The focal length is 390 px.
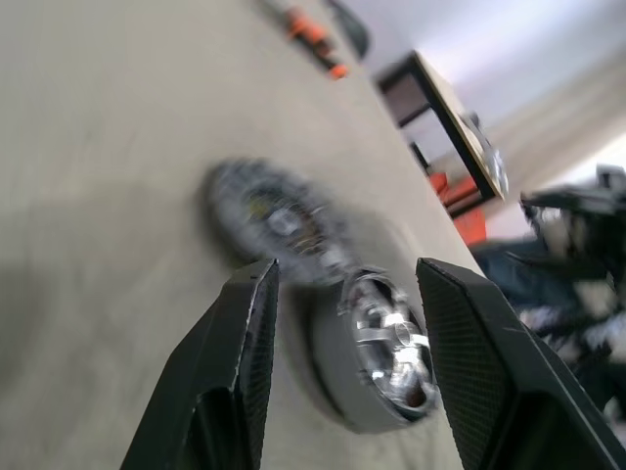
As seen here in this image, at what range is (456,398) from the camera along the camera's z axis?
8.0 centimetres

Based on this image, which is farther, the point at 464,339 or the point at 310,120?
the point at 310,120

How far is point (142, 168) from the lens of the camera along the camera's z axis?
0.170 meters

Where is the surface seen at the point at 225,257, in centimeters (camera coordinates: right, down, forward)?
(-4.3, 1.0, 18.6)

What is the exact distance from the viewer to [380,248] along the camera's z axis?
34.4 centimetres

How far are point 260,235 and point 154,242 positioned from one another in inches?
2.02

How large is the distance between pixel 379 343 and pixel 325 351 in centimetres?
3.4

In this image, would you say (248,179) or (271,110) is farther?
(271,110)

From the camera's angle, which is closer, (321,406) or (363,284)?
(321,406)

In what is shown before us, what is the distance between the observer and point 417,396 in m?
0.209

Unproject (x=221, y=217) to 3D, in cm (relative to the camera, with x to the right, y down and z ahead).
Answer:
(-4.4, -0.9, 18.4)

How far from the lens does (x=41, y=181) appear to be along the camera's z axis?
13.1cm

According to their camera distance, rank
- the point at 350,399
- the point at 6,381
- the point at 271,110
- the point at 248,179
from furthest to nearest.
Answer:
the point at 271,110, the point at 248,179, the point at 350,399, the point at 6,381

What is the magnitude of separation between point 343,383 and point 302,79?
0.986 feet

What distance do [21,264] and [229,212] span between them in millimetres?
87

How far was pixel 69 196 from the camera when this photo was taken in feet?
0.451

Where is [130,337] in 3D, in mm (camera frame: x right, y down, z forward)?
(-63, 35, 131)

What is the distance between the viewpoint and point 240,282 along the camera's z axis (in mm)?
86

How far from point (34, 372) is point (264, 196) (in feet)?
0.442

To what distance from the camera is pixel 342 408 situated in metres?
0.193

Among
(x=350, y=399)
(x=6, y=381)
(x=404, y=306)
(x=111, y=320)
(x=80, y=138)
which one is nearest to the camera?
(x=6, y=381)

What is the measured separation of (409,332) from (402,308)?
0.052 ft

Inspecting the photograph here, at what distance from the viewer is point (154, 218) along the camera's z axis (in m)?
0.163
